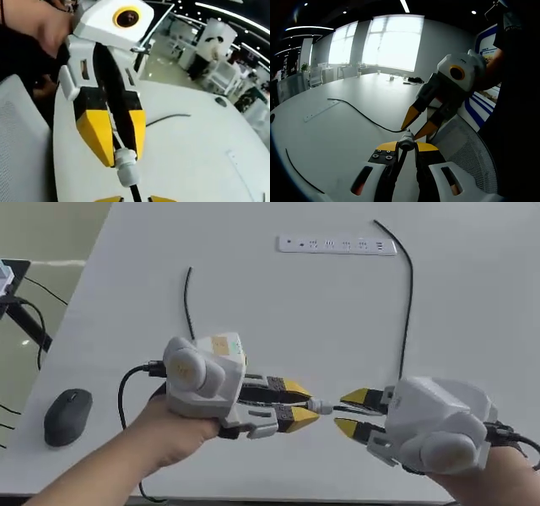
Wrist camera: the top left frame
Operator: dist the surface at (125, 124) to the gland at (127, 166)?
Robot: 1.7 inches.
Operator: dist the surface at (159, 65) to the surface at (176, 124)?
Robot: 120.2 inches.
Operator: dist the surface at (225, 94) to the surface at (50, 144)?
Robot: 112.4 inches.
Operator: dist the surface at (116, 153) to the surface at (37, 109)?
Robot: 10.9 inches.
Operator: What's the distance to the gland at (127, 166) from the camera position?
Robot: 4.3 inches.
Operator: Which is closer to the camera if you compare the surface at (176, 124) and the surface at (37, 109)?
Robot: The surface at (37, 109).
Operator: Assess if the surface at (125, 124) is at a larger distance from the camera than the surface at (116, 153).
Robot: Yes.
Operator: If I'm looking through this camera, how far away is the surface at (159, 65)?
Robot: 133.1 inches.
